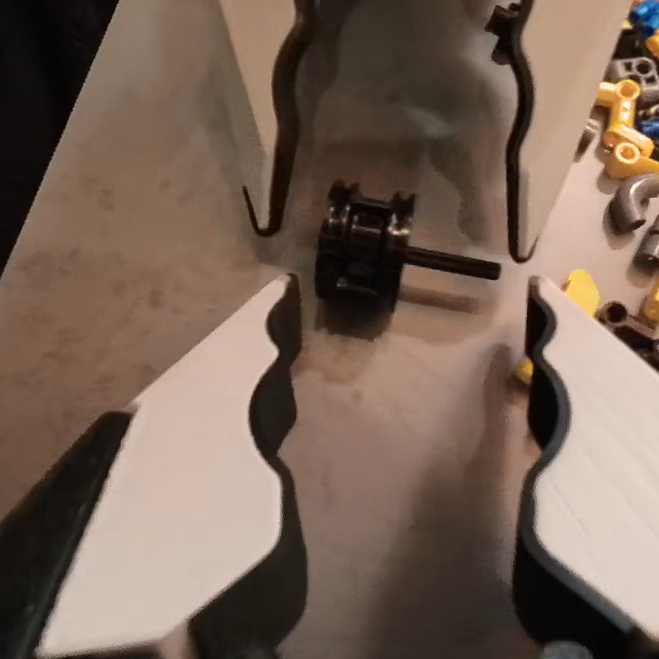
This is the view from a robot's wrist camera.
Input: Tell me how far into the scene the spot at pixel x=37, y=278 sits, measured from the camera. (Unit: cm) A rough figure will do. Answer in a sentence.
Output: From the lens, the spot at pixel x=37, y=278 is about 17 cm away.
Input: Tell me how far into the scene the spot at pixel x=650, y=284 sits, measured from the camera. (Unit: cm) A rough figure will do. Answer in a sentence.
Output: From the lens, the spot at pixel x=650, y=284 is about 16 cm away.
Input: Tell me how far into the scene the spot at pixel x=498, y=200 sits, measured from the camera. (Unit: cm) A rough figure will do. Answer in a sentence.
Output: From the lens, the spot at pixel x=498, y=200 is about 17 cm away.
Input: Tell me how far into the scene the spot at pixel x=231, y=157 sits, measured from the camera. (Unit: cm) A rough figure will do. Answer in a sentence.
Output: From the lens, the spot at pixel x=231, y=157 is about 18 cm away.
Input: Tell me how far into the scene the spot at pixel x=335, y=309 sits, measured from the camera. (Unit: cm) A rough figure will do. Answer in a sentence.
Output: From the lens, the spot at pixel x=335, y=309 is about 16 cm away.
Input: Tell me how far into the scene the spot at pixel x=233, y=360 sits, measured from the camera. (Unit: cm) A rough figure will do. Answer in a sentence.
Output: From the lens, the spot at pixel x=233, y=360 is about 11 cm away.
